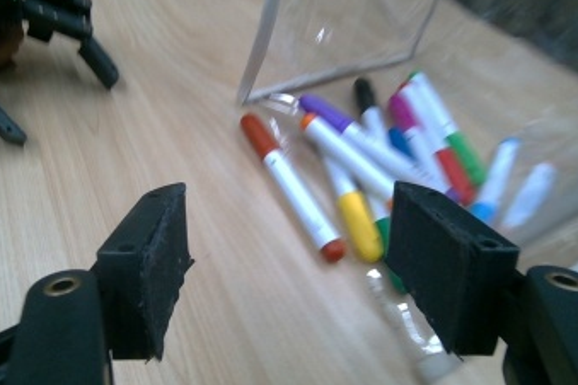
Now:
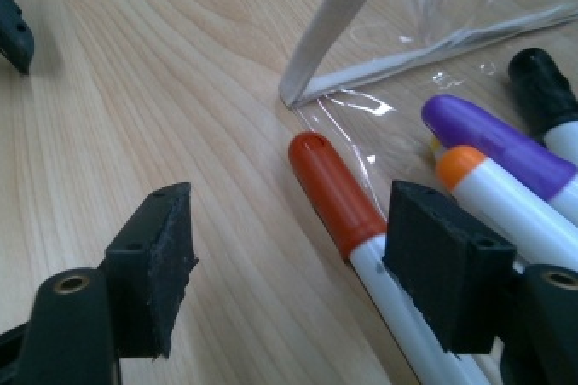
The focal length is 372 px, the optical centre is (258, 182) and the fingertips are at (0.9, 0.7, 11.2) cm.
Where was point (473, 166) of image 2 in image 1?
[312, 118]
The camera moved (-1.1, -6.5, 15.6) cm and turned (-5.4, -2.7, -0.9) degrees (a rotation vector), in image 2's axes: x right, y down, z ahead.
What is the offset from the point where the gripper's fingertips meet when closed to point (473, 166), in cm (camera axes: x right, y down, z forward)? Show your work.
Match in image 1: (312, 118)
Lens distortion: small
Corrected for the turn = (312, 118) rotated by (5.4, 2.7, 0.9) degrees = (333, 82)
Parallax in x = 333 - 473 = -140 px
Pixels from centre = 333 - 258 = 75 px
Depth = (focal length * move right - pixels from centre * move ahead) / parallax = (372 * (-1.1) - 75 * 15.6) / (-140) = (-409.2 - 1170) / (-140) = -1579.2 / (-140) = 11.3 cm
Right of the camera = (x - centre x) * depth / focal length = (473 - 258) * 11.3 / 372 = 6.5 cm
Down from the camera = (y - centre y) * depth / focal length = (166 - 182) * 11.3 / 372 = -0.5 cm
From the fingertips = (right, down, depth) - fingertips = (6.5, -0.5, 11.3) - (0.9, 0.7, 11.2) = (5.6, -1.2, 0.1) cm
Between the fingers? no
